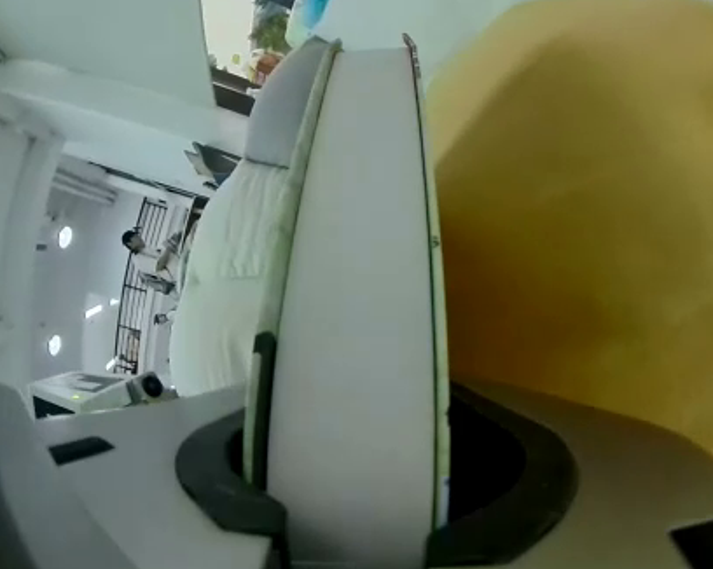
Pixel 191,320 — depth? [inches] Estimated at 15.2 inches.
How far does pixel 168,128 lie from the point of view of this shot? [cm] It's about 113.9 centimetres away.
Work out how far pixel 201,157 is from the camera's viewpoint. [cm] Roughly 109.9 centimetres.
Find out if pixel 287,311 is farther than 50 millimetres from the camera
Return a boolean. true
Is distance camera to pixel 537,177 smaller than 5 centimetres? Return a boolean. false
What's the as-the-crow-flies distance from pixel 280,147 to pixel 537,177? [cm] It comes to 37.6 centimetres.
